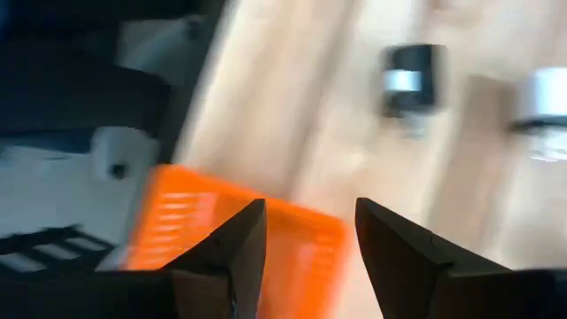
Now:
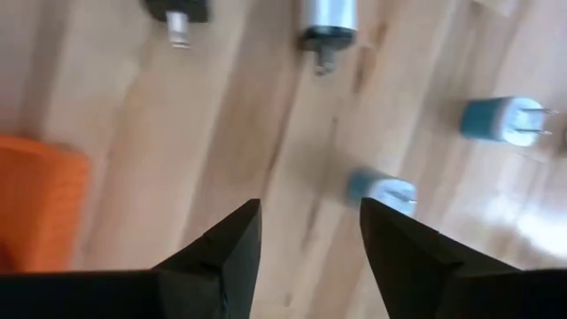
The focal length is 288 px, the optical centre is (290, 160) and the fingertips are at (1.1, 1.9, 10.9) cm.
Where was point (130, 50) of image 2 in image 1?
[361, 142]
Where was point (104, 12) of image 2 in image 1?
[345, 115]
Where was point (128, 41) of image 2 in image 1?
[360, 135]
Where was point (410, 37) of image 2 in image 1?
out of view
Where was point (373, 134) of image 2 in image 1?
out of view
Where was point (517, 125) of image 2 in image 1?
out of view
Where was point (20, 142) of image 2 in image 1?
[287, 205]
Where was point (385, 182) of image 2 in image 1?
out of view
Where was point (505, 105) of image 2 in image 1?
out of view
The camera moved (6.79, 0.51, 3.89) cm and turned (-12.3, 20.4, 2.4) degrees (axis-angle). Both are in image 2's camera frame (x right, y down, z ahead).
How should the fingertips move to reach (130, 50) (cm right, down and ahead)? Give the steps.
In image 1: (361, 142)
Lens distortion: small
Without the rotation = (361, 142) rotated by (12.3, -20.4, -2.4) degrees = (255, 78)
Parallax in x = 255 - 130 = 125 px
Pixels from centre = 255 - 290 = -35 px
Depth = (focal length × move right - pixels from centre × move ahead) / parallax = (288 × 6.79 - (-35) × 3.89) / 125 = (1955.52 - (-136.15)) / 125 = 2091.67 / 125 = 16.7 cm
Right of the camera ≈ -9.4 cm
Down from the camera ≈ -6.5 cm
From the fingertips = (right, down, depth) - fingertips = (-9.4, -6.5, 16.7) - (1.1, 1.9, 10.9) = (-10.5, -8.4, 5.8) cm
Is that point where the fingertips would close? no
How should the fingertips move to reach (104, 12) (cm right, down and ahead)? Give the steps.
In image 1: (345, 115)
Lens distortion: small
Without the rotation = (345, 115) rotated by (12.3, -20.4, -2.4) degrees = (238, 48)
Parallax in x = 238 - 104 = 134 px
Pixels from centre = 238 - 290 = -52 px
Depth = (focal length × move right - pixels from centre × move ahead) / parallax = (288 × 6.79 - (-52) × 3.89) / 134 = (1955.52 - (-202.28)) / 134 = 2157.8 / 134 = 16.1 cm
Right of the camera ≈ -10.6 cm
Down from the camera ≈ -8.4 cm
From the fingertips = (right, down, depth) - fingertips = (-10.6, -8.4, 16.1) - (1.1, 1.9, 10.9) = (-11.7, -10.3, 5.2) cm
Is that point where the fingertips would close? no
